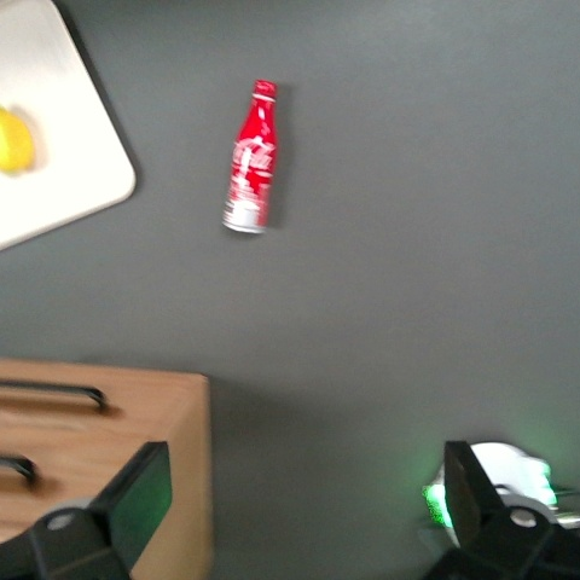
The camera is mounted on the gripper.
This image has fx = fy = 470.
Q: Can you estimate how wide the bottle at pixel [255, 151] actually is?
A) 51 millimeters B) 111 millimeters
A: A
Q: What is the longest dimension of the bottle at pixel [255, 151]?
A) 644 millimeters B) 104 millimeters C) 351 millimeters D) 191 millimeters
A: D
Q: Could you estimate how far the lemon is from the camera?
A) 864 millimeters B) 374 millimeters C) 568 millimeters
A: C
